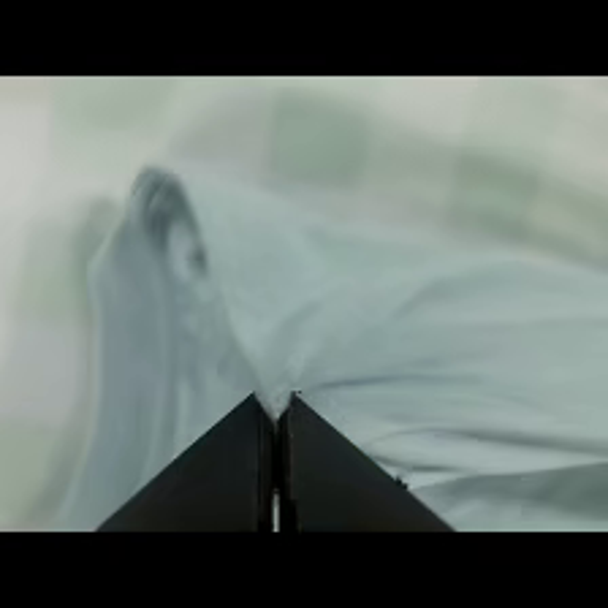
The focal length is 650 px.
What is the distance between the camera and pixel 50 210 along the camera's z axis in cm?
24.0

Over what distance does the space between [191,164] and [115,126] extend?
0.101ft

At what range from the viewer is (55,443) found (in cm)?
25.0

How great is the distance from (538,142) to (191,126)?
0.145m

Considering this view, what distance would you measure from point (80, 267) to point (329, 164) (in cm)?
10.4

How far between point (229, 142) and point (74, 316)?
0.088 metres

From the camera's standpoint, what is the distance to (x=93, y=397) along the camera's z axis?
0.250m

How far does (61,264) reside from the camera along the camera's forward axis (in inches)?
9.59

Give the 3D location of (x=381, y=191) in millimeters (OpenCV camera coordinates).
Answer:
(40, -50, 264)

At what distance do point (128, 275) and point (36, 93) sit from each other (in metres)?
0.073

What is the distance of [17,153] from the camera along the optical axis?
0.236 m

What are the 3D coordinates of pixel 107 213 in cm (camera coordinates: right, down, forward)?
(-6.6, -3.8, 24.3)

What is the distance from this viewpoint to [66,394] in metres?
0.249

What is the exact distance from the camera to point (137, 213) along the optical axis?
0.244 meters

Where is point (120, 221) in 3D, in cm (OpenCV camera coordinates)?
(-6.1, -3.5, 24.4)

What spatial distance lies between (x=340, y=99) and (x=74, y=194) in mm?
108

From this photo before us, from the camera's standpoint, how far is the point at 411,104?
0.262m

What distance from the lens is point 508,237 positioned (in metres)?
0.277
